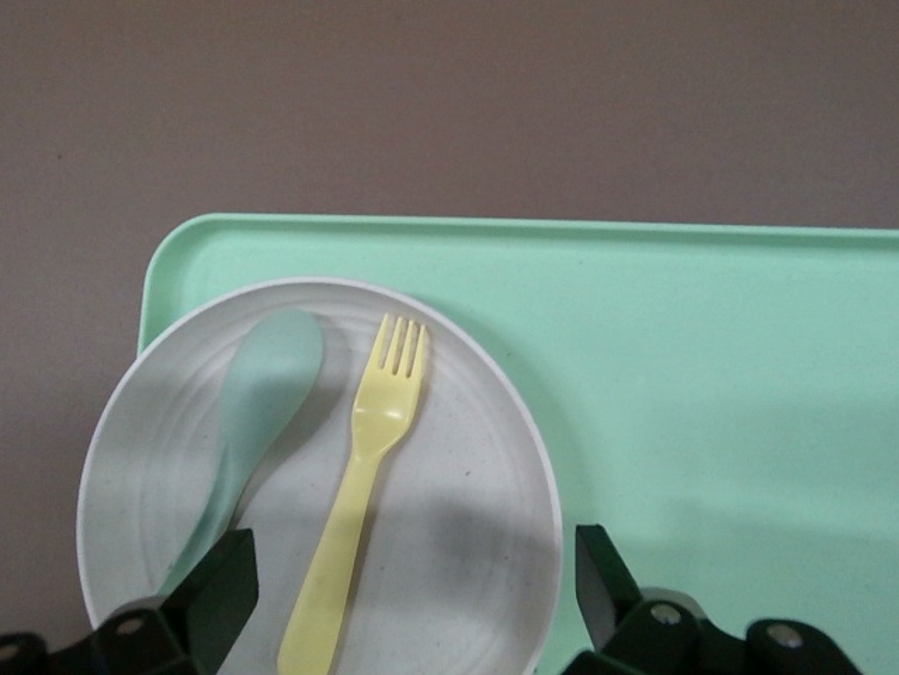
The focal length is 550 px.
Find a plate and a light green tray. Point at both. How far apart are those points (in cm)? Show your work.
Plate: at (457, 591), depth ≈ 21.9 cm
Light green tray: at (704, 371), depth ≈ 21.5 cm
Offset across the image ≈ 13.2 cm
Depth offset = 21.9 − 21.5 = 0.4 cm
Straight-line distance = √(offset across the image² + depth offset²) = √(13.2² + 0.4²) = 13.2 cm
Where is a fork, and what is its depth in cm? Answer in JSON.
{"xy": [385, 404], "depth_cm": 22.2}
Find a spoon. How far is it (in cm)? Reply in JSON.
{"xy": [273, 369], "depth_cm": 21.6}
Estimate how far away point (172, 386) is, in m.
0.229
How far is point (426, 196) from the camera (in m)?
0.243
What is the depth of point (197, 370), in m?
0.231
